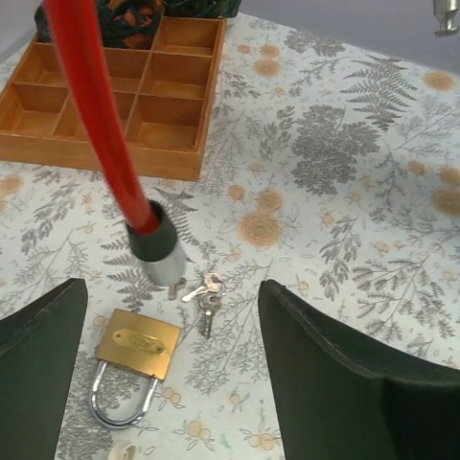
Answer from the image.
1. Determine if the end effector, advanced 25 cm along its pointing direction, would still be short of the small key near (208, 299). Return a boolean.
False
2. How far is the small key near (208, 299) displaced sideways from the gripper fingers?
Compared with the fingertips, the small key near (208, 299) sits off to the side by 3.1 cm right.
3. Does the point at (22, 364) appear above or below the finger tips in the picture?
In the picture, the point at (22, 364) is below the finger tips.
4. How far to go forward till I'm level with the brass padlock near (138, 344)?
The forward distance from the fingertips along the approach axis to the brass padlock near (138, 344) is 8.1 cm.
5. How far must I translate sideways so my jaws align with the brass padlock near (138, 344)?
The TCP must translate sideways to align with the brass padlock near (138, 344), by 3.4 cm left.
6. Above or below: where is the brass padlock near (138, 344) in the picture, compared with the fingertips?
The brass padlock near (138, 344) appears below the fingertips in the picture.
